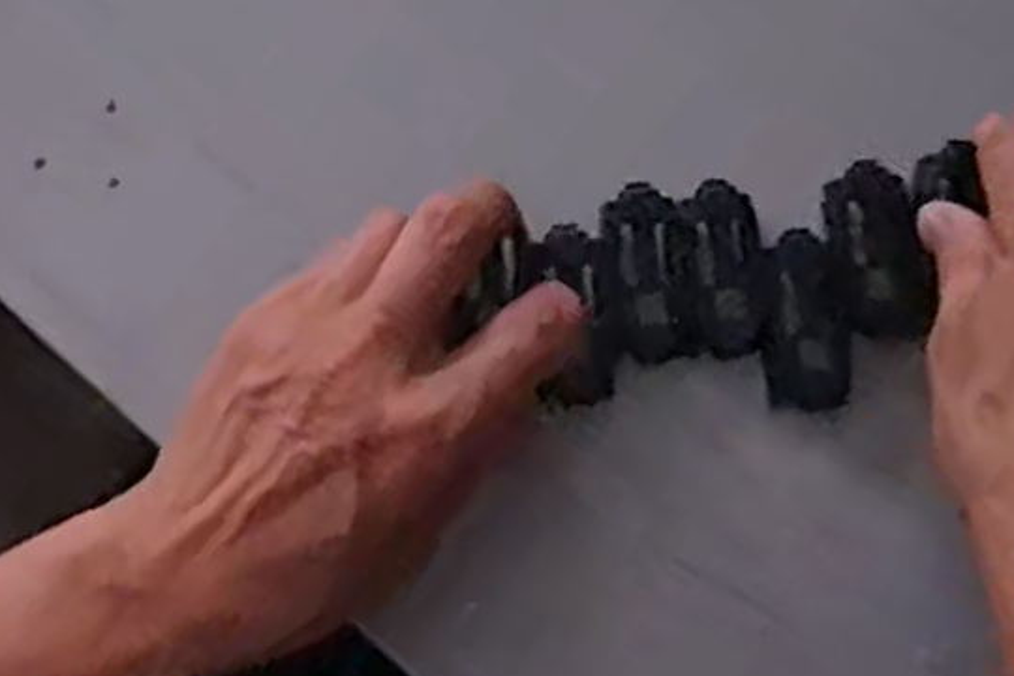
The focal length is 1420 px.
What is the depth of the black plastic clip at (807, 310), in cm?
40.8
